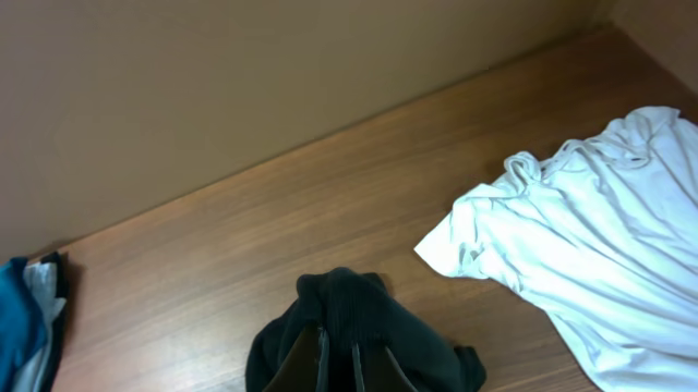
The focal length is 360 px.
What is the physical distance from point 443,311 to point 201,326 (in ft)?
1.34

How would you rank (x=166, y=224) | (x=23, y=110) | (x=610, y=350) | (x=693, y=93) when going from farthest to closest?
(x=166, y=224) > (x=693, y=93) > (x=23, y=110) > (x=610, y=350)

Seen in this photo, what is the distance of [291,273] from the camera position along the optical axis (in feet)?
2.01

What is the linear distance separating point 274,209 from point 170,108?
25.0 centimetres

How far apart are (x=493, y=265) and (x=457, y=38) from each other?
0.38 meters

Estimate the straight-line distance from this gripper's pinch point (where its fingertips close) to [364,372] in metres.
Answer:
0.04

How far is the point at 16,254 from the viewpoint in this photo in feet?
2.50

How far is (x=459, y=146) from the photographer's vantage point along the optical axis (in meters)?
0.64

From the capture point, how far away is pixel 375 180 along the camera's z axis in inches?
25.67

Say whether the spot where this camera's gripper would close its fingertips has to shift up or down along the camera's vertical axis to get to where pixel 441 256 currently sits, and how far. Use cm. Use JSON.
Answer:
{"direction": "down", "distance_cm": 6.1}

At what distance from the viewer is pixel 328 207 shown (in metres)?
0.65

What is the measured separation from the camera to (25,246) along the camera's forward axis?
74.8 centimetres

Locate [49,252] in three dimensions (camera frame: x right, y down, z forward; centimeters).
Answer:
(-66.8, 12.9, 79.0)

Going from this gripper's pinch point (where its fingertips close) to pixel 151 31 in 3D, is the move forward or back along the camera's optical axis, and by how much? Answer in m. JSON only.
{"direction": "forward", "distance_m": 0.340}

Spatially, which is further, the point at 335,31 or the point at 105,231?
the point at 105,231

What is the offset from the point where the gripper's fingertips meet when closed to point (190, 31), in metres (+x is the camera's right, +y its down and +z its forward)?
(-0.199, -0.246, 0.356)

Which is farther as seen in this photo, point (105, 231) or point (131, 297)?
point (105, 231)

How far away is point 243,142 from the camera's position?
0.67 m

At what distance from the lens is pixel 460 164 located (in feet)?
2.04

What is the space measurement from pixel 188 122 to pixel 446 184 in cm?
44.9

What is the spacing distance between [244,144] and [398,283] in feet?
1.25

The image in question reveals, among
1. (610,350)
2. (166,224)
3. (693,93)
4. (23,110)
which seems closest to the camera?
(610,350)

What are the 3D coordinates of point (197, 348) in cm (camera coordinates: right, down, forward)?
(-24.9, 26.1, 59.4)

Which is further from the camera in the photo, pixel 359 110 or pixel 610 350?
pixel 359 110

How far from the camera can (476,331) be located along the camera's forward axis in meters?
0.50

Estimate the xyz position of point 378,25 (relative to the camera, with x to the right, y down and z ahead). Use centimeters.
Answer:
(5.1, -25.6, 53.2)

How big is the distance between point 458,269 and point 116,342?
2.035ft
